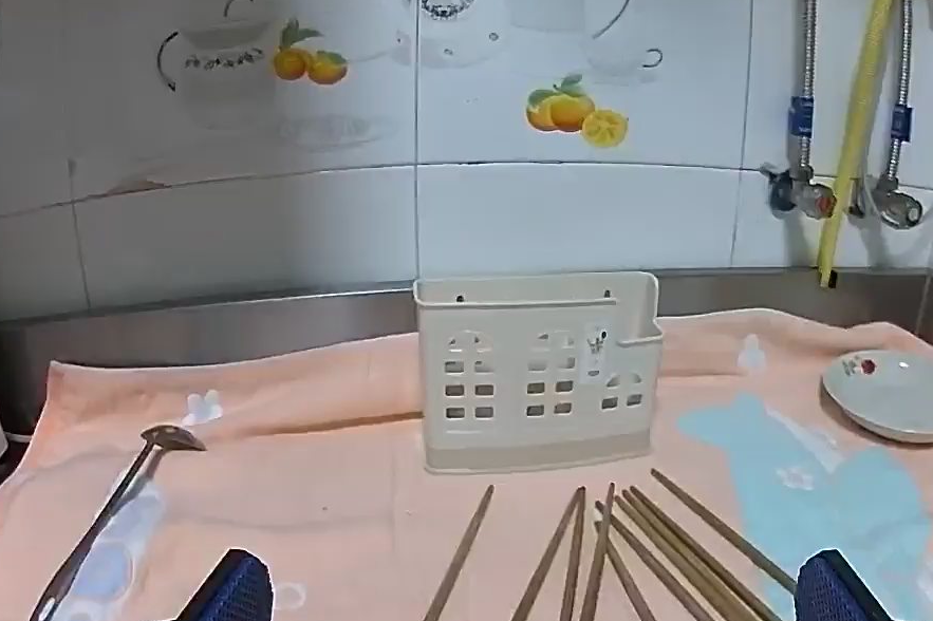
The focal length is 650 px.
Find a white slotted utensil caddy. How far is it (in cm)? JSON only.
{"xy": [536, 370], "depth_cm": 48.8}
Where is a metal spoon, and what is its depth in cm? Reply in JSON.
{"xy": [166, 436], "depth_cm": 47.5}
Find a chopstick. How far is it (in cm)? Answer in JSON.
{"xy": [435, 607], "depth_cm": 37.5}
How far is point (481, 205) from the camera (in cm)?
58.5
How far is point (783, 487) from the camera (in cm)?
50.7
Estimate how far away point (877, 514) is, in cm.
46.4
